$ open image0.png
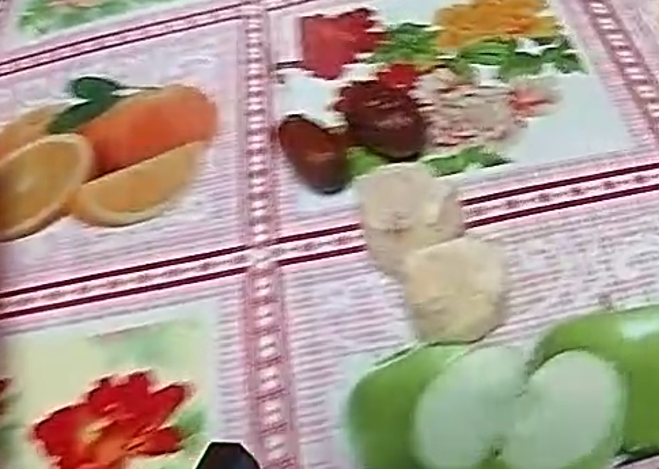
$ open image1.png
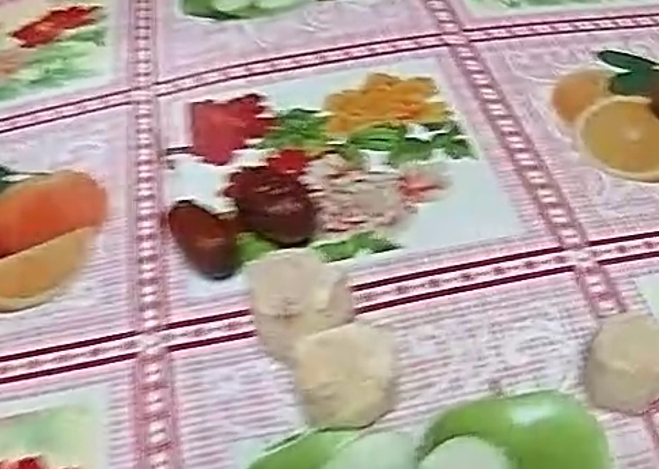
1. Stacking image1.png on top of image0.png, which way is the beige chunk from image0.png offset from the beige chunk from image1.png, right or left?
Right
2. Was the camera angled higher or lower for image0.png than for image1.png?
Lower
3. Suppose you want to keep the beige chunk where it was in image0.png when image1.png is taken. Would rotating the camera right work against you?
Yes
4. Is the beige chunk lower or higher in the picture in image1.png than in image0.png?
Lower
